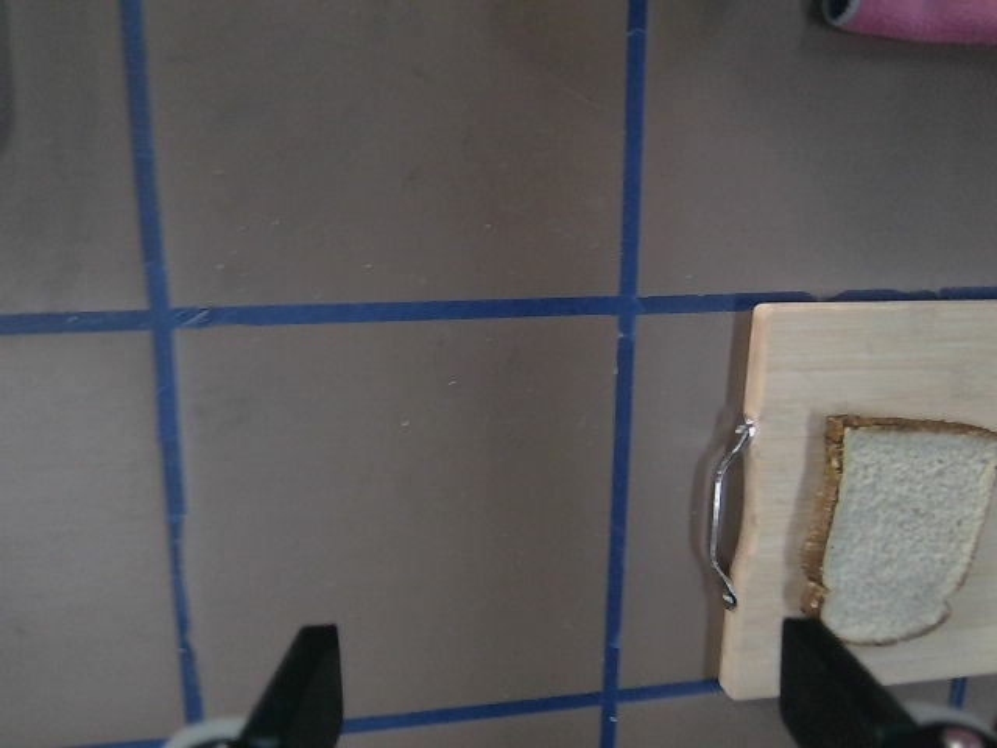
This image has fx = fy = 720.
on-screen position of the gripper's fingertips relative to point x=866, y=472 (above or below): Below.
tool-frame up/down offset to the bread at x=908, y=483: 29 mm down.
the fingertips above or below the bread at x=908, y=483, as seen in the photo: Below.
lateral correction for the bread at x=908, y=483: Right.
